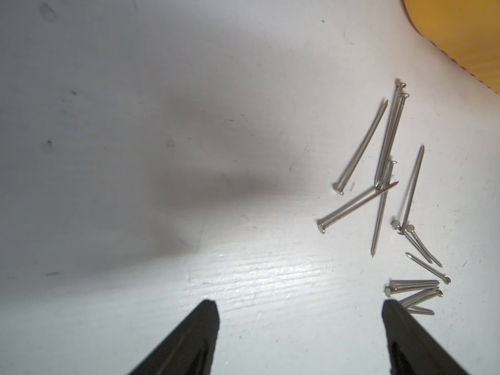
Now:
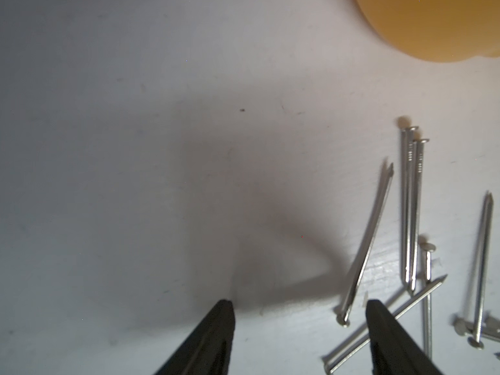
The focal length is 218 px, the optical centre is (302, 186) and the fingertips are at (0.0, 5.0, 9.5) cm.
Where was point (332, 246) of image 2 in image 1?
[344, 140]
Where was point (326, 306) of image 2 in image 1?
[328, 181]
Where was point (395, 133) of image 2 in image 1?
[392, 86]
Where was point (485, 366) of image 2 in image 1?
[400, 258]
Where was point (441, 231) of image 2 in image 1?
[399, 157]
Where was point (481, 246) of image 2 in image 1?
[414, 177]
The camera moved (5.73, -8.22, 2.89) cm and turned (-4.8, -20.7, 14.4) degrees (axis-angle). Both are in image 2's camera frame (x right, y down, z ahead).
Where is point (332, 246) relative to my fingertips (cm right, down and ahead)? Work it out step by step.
Same point in image 1: (344, 140)
Lens distortion: small
With the camera's turn undone = (344, 140) rotated by (4.8, 20.7, -14.4) degrees = (419, 91)
Parallax in y = 91 − 246 = -155 px
Pixels from centre = 91 − 186 = -95 px
Depth = (focal length × move down − pixels from centre × move ahead) ÷ parallax = (218 × (-8.22) − (-95) × 2.89) ÷ (-155) = (-1791.96 − (-274.55)) ÷ (-155) = -1517.41 ÷ (-155) = 9.8 cm
Right of the camera ≈ 1.3 cm
Down from the camera ≈ 2.5 cm
From the fingertips = (right, down, depth) − fingertips = (1.3, 2.5, 9.8) − (0.0, 5.0, 9.5) = (1.3, -2.5, 0.3) cm
Would closing now pinch that exact spot? no
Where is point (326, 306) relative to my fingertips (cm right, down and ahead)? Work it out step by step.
Same point in image 1: (328, 181)
Lens distortion: small
With the camera's turn undone = (328, 181) rotated by (4.8, 20.7, -14.4) degrees = (410, 143)
Parallax in y = 143 − 306 = -163 px
Pixels from centre = 143 − 186 = -43 px
Depth = (focal length × move down − pixels from centre × move ahead) ÷ parallax = (218 × (-8.22) − (-43) × 2.89) ÷ (-163) = (-1791.96 − (-124.27)) ÷ (-163) = -1667.69 ÷ (-163) = 10.2 cm
Right of the camera ≈ 1.1 cm
Down from the camera ≈ 5.3 cm
From the fingertips = (right, down, depth) − fingertips = (1.1, 5.3, 10.2) − (0.0, 5.0, 9.5) = (1.1, 0.3, 0.7) cm
Would closing now pinch that exact spot? maybe
